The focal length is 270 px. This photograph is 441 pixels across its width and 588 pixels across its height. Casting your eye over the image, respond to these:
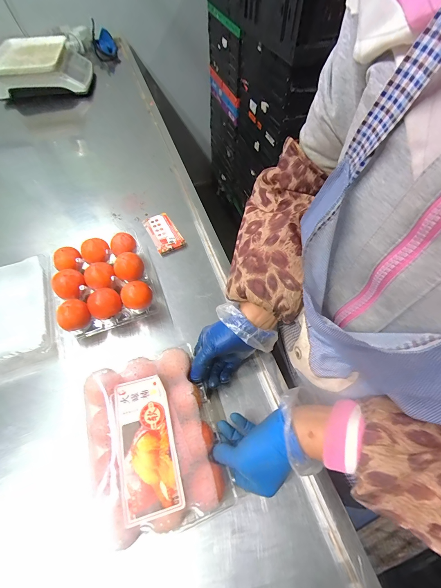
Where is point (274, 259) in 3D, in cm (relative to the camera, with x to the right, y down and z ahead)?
(6.5, -4.2, 32.1)

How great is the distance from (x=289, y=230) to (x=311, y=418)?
202 millimetres

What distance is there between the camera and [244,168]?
1247 mm

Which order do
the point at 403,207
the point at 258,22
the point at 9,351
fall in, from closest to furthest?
the point at 403,207 → the point at 9,351 → the point at 258,22

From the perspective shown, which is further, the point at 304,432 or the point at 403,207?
the point at 304,432

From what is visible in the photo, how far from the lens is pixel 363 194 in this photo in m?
0.18

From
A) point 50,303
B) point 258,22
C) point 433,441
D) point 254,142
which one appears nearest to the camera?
point 433,441

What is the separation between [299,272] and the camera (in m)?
0.32

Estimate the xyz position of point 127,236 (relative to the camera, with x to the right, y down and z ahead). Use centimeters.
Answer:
(-16.5, -10.1, 47.4)

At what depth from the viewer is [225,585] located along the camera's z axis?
10.86 inches

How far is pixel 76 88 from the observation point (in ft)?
2.68

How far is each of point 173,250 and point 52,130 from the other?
0.69m

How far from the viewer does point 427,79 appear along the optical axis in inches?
5.32

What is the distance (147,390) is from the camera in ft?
1.05

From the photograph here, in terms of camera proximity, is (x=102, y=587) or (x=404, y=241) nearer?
(x=404, y=241)

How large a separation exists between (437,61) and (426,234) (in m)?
0.08

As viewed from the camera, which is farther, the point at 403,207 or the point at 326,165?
the point at 326,165

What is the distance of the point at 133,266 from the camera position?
0.43 m

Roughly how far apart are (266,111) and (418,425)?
1.11 meters

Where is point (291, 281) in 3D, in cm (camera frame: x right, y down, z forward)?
(8.4, -1.4, 31.7)

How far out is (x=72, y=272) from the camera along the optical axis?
0.41 m

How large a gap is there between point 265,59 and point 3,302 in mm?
1062

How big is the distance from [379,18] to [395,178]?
0.339 feet
